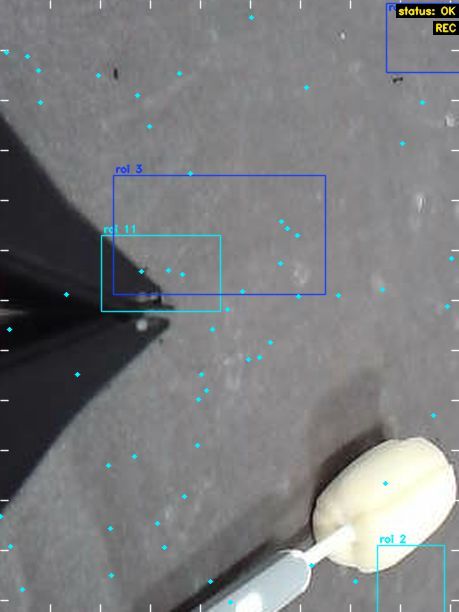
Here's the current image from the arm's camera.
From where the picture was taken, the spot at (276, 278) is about 0.38 m away.
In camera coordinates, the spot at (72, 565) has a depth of 0.27 m.
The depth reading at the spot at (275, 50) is 0.38 m.
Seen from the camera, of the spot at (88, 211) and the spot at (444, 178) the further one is the spot at (444, 178).
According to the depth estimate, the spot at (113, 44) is 0.30 m from the camera.
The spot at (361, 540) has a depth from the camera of 0.37 m.
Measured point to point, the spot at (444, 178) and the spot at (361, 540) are 0.27 m apart.
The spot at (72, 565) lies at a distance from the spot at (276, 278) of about 0.16 m.
